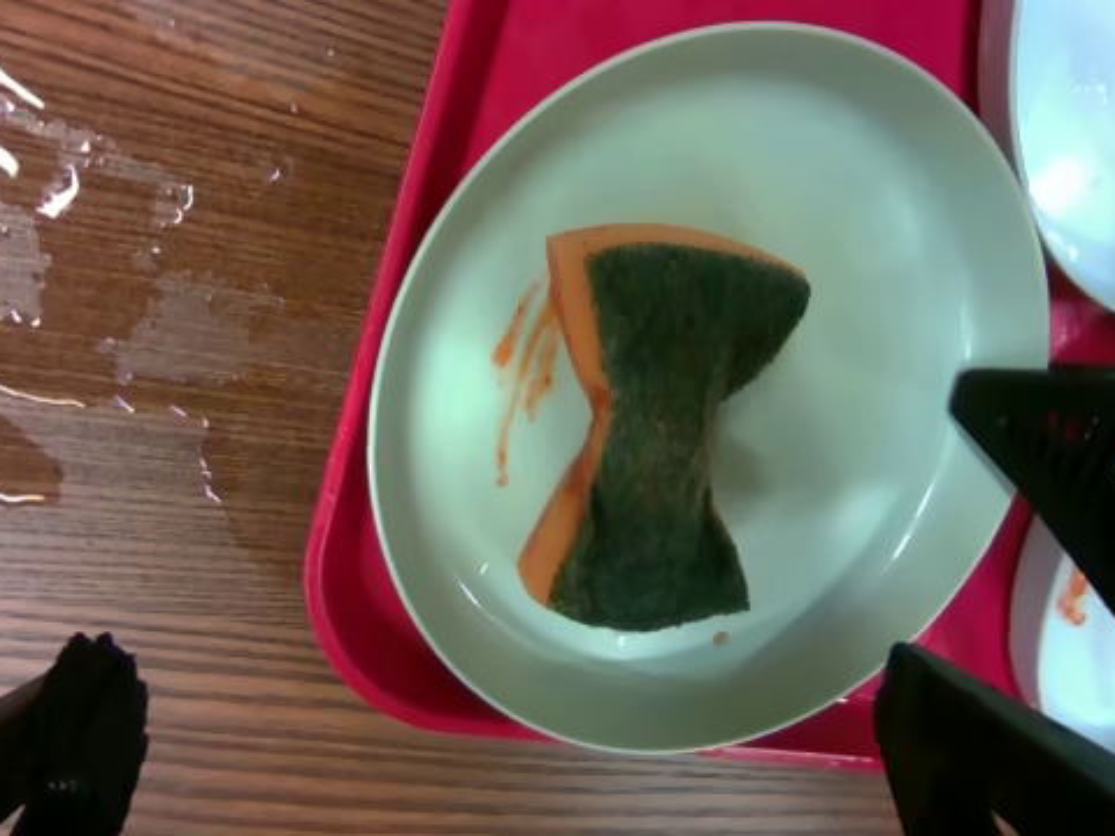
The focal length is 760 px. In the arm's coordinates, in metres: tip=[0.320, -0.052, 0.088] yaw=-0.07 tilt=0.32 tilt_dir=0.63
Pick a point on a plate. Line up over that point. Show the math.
Plate: at (758, 131)
Going straight down, the gripper lands at: (412, 468)
Gap right in the image ≈ 0.087 m
Gap up in the image ≈ 0.080 m
Image right, in the arm's axes = (cos(yaw), sin(yaw)) = (cos(-0.07), sin(-0.07)) = (0.998, -0.070)
Image up, in the arm's axes = (-sin(yaw), cos(yaw)) = (0.070, 0.998)
Move = gap right * image right + gap up * image up = 0.087 * (0.998, -0.070) + 0.080 * (0.070, 0.998) = (0.092, 0.074) m
Goal = tip + move = (0.320, -0.052) + (0.092, 0.074) = (0.412, 0.022) m
Distance to move = sqrt(0.092^2 + 0.074^2) = 0.118 m
Lined up to begin with (within 0.02 m)? 0.118 >= 0.02, so no
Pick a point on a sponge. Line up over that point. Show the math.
Sponge: at (681, 305)
Going straight down, the gripper lands at: (412, 468)
Gap right in the image ≈ 0.052 m
Gap up in the image ≈ 0.041 m
Image right, in the arm's axes = (cos(yaw), sin(yaw)) = (cos(-0.07), sin(-0.07)) = (0.998, -0.070)
Image up, in the arm's axes = (-sin(yaw), cos(yaw)) = (0.070, 0.998)
Move = gap right * image right + gap up * image up = 0.052 * (0.998, -0.070) + 0.041 * (0.070, 0.998) = (0.055, 0.037) m
Goal = tip + move = (0.320, -0.052) + (0.055, 0.037) = (0.375, -0.015) m
Distance to move = sqrt(0.055^2 + 0.037^2) = 0.066 m
Lined up to begin with (within 0.02 m)? 0.066 >= 0.02, so no
